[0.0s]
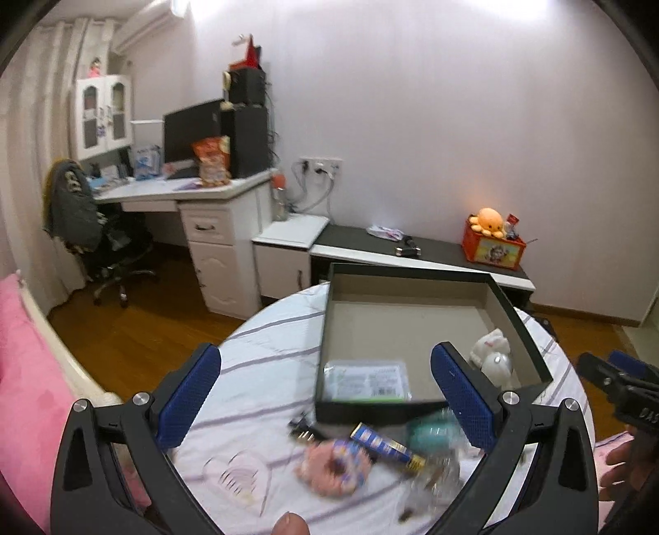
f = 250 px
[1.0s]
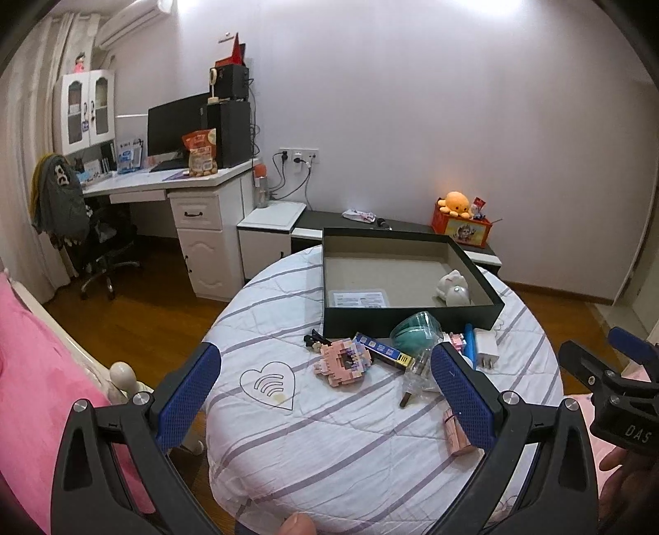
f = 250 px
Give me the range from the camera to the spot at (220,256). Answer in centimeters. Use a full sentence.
The photo places the spot at (220,256) at a depth of 124.0 cm.
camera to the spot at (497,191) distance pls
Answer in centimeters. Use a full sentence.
The camera is separated from the spot at (497,191) by 129.3 cm.
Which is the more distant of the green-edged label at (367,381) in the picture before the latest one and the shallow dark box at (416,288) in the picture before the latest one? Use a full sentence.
Between the green-edged label at (367,381) in the picture before the latest one and the shallow dark box at (416,288) in the picture before the latest one, the one lying at greater depth is the shallow dark box.
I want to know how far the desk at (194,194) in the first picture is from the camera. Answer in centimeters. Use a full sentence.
The camera is separated from the desk at (194,194) in the first picture by 99.6 cm.
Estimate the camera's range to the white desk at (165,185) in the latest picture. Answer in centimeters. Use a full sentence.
The white desk at (165,185) in the latest picture sits 103.8 cm from the camera.
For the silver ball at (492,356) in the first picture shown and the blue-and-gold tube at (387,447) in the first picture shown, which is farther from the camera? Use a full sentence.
Checking the silver ball at (492,356) in the first picture shown against the blue-and-gold tube at (387,447) in the first picture shown, the farther from the camera turns out to be the silver ball.
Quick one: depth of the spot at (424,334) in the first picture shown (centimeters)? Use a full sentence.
The depth at the spot at (424,334) in the first picture shown is 33.6 cm.
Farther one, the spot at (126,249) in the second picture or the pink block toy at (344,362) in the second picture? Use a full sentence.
Of the spot at (126,249) in the second picture and the pink block toy at (344,362) in the second picture, the one farther from the camera is the spot at (126,249) in the second picture.
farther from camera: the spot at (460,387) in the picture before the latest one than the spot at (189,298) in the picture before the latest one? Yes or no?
no
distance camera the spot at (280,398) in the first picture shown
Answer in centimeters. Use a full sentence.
Looking through the camera, the spot at (280,398) in the first picture shown is about 24.9 cm away.
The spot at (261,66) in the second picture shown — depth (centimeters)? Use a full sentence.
The spot at (261,66) in the second picture shown appears at a camera distance of 110.4 cm.
